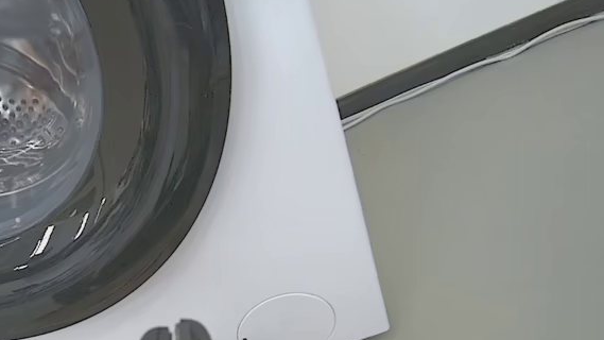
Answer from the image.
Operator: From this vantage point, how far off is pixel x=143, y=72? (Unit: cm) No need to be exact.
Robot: 38
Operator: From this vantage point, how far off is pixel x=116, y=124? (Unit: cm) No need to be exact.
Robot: 40
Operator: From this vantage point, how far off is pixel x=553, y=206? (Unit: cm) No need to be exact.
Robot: 74
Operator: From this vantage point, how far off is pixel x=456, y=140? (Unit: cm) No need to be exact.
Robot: 90
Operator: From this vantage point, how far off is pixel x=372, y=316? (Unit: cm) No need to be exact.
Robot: 59
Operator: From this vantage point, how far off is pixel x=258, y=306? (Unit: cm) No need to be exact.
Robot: 54
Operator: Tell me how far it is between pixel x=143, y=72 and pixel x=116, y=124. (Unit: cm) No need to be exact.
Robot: 5
